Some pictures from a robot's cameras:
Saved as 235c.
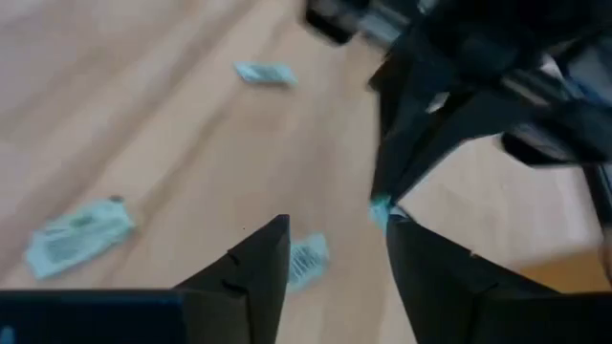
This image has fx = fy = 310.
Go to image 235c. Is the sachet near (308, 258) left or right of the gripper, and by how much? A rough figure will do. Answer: left: 10 mm
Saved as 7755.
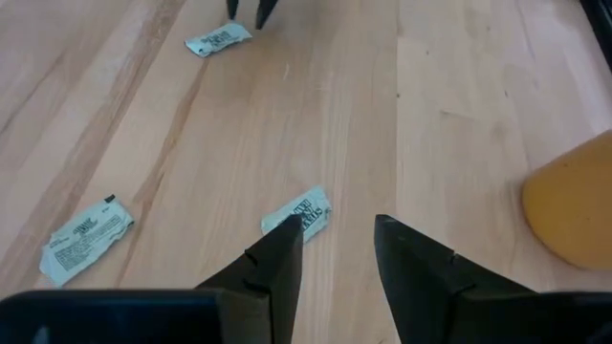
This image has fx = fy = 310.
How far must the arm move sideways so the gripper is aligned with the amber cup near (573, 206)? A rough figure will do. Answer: right: 192 mm
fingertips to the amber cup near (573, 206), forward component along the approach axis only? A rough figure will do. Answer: 115 mm
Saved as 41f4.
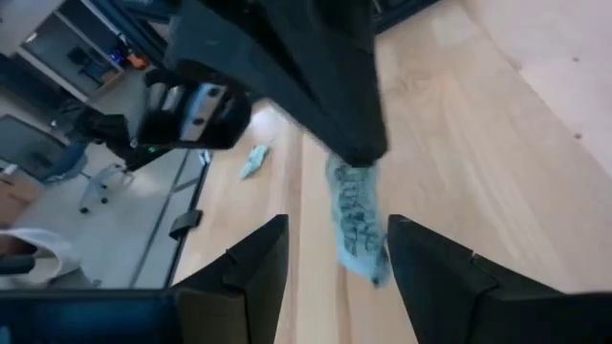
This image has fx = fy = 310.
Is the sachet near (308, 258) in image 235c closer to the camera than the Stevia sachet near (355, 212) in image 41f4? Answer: no
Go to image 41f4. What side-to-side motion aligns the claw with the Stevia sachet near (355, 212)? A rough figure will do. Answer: right: 5 mm
